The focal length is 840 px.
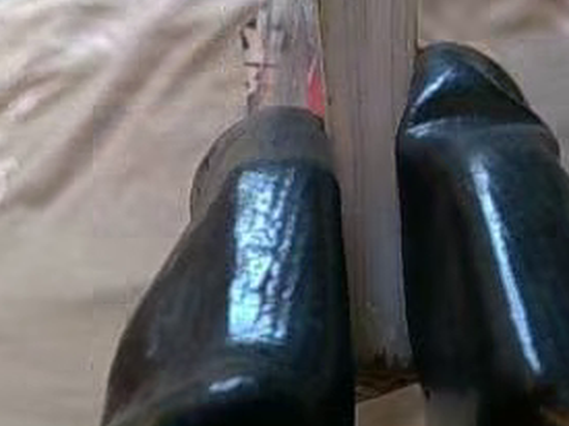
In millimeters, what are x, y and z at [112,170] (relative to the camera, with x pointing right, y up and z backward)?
(-87, 21, -423)

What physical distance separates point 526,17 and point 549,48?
20 mm

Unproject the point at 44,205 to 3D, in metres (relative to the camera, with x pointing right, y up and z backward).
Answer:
(-0.124, 0.004, -0.437)

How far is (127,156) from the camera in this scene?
0.423 meters

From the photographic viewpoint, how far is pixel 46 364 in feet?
1.263

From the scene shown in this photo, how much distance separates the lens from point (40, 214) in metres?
0.435

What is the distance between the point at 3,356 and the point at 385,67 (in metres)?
0.360

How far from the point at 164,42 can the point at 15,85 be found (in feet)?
0.353

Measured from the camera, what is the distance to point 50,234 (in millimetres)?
424

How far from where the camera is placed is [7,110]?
1.612ft

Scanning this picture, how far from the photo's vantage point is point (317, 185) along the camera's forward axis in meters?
0.070

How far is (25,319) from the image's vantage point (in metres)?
0.405

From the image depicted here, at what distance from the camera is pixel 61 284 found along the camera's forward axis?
40.4 centimetres

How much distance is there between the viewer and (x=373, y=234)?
0.080 metres

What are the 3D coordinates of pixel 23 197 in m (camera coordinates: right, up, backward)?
(-0.138, 0.008, -0.448)
